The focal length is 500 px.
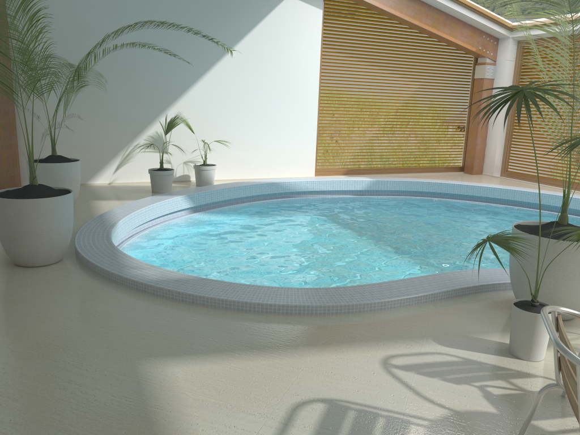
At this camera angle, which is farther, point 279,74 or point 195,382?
point 279,74

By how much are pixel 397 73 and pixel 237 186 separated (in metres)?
5.02

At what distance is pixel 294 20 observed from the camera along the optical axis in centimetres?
952

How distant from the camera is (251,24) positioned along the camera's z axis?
9210mm

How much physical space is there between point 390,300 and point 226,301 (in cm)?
124

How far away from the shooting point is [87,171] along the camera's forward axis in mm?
8605

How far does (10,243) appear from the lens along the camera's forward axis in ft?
14.2

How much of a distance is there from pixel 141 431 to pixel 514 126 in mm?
11137

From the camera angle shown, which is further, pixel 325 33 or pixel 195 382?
pixel 325 33

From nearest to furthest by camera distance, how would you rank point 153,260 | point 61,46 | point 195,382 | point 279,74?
point 195,382 < point 153,260 < point 61,46 < point 279,74

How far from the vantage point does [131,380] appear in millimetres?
2757

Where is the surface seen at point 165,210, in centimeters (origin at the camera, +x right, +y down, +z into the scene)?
(-179, -10, 724)

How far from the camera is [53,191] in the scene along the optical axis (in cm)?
452

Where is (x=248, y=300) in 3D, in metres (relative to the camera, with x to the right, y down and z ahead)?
(-0.30, 0.61, 3.72)

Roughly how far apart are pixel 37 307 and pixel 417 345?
270 centimetres

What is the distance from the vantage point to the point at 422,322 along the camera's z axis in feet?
12.0

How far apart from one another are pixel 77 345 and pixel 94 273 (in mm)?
1354

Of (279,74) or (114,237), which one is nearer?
(114,237)

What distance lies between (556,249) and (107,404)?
3060 millimetres

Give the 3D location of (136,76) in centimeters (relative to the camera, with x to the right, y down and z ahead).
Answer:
(-263, -241, 859)

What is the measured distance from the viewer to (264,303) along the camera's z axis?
3684 mm

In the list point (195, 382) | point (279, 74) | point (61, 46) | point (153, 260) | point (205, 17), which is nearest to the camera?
point (195, 382)

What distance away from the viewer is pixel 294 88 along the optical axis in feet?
32.2
